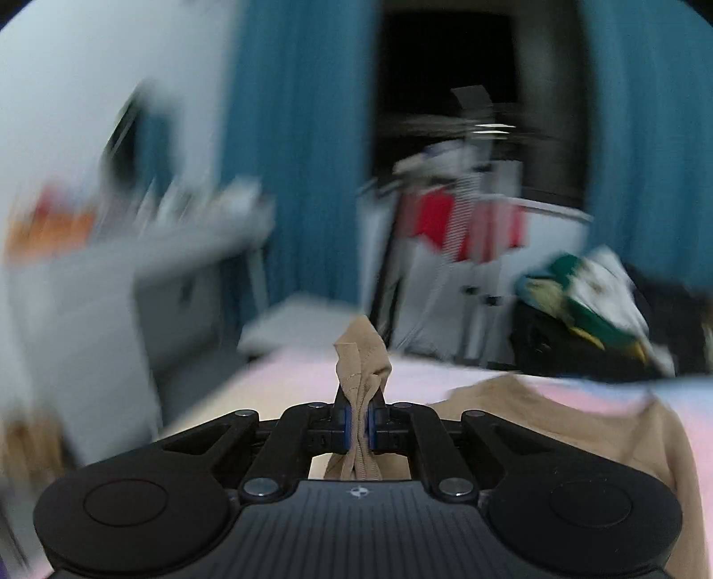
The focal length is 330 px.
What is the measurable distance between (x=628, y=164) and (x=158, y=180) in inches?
80.43

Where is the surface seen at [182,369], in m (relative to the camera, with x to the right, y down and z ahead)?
(-0.870, 0.310, 1.485)

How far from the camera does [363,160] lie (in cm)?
146.0

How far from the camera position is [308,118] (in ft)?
4.632

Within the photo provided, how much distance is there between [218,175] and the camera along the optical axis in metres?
1.583

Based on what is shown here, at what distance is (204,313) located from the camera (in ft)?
5.540

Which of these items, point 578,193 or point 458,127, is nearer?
point 578,193

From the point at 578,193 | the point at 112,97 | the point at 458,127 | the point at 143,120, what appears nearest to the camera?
the point at 112,97

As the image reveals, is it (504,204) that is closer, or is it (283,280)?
(504,204)

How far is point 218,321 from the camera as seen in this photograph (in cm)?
180.2

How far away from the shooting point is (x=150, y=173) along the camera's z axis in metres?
1.168

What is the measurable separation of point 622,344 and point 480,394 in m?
0.922

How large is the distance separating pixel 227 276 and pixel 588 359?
5.622ft

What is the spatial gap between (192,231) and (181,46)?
97.7cm

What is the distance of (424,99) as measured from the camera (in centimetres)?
146.6

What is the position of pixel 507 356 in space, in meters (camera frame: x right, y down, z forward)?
(0.676, 0.224, 1.402)

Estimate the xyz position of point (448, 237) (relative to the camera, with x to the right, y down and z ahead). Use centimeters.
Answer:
(27.0, -20.6, 95.6)

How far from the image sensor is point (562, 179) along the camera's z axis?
1.288 metres

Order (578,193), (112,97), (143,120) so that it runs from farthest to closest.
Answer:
(578,193) → (143,120) → (112,97)

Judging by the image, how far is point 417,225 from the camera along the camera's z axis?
1.138m

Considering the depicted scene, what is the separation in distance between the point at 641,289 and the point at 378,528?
1.285 metres

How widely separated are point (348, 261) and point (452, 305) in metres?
0.533
